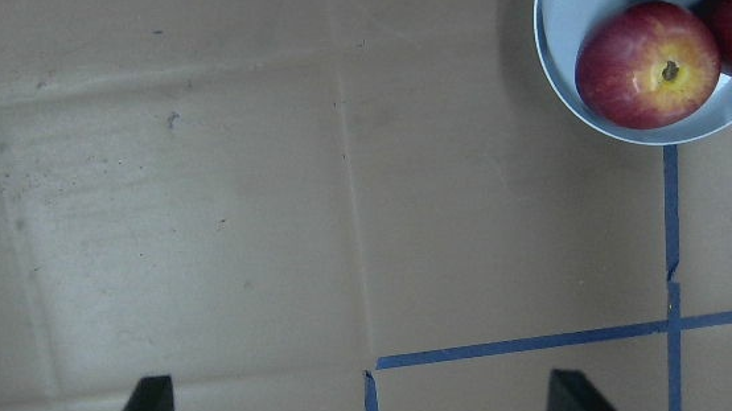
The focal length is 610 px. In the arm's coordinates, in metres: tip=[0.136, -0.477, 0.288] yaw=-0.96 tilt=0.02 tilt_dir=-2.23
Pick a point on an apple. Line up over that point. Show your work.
Apple: at (648, 64)
Going straight down, the gripper lands at: (329, 199)
Error right in the picture ≈ 0.190 m
Error up in the picture ≈ 0.089 m
Picture right, in the arm's axes = (cos(yaw), sin(yaw)) = (cos(-0.96), sin(-0.96)) = (0.574, -0.819)
Picture up, in the arm's axes = (-sin(yaw), cos(yaw)) = (0.819, 0.574)
Move = error right × picture right + error up × picture up = 0.190 × (0.574, -0.819) + 0.089 × (0.819, 0.574) = (0.182, -0.105) m
Target = tip + move = (0.136, -0.477) + (0.182, -0.105) = (0.318, -0.582) m
Distance to move = √(0.182² + (-0.105)²) = 0.210 m
Lined up to begin with (within 0.02 m)? 0.210 ≥ 0.02, so no
